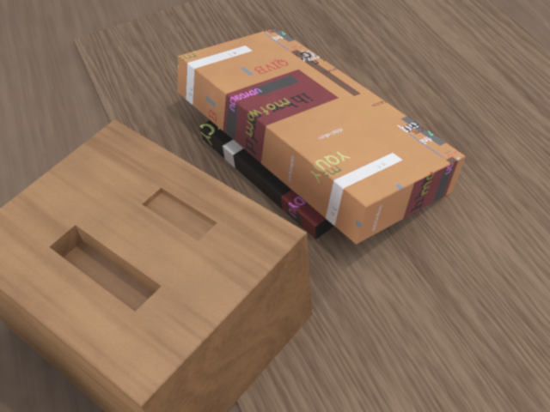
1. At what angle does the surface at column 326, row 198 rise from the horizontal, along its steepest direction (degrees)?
76
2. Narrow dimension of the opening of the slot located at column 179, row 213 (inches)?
0.5
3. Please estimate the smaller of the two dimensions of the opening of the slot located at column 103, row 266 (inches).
0.6
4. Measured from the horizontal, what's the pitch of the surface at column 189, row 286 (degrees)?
0
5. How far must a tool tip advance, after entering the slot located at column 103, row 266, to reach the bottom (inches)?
0.5
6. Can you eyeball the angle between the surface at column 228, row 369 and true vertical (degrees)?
0
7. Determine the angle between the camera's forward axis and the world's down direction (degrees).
40
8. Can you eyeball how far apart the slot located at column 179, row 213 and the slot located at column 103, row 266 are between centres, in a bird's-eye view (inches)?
1.6
